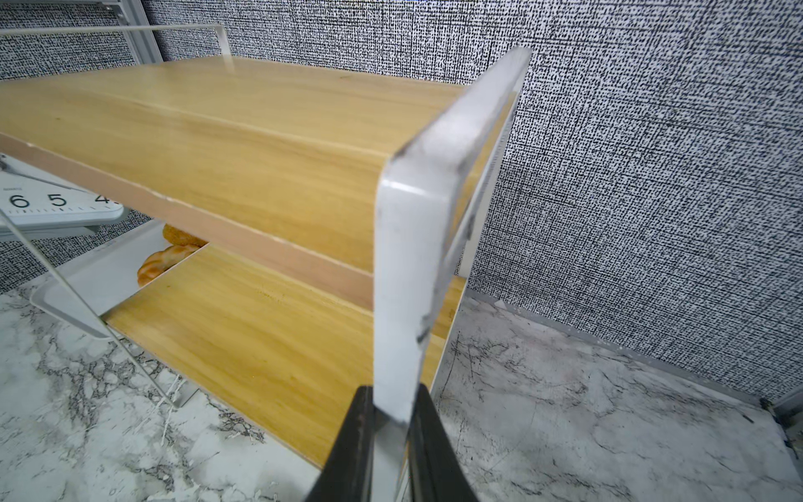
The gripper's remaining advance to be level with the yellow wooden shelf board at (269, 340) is 123 millimeters.
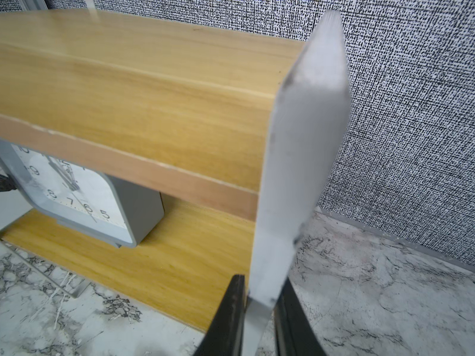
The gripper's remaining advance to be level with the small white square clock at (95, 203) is 101 millimeters.
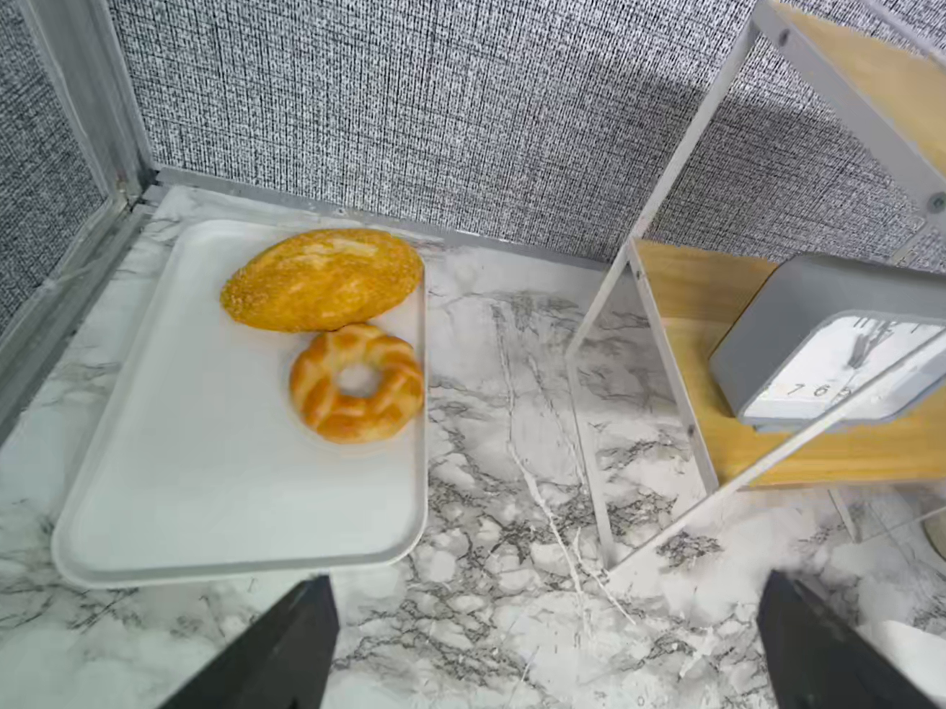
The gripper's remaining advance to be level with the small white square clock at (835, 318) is 160 millimeters.
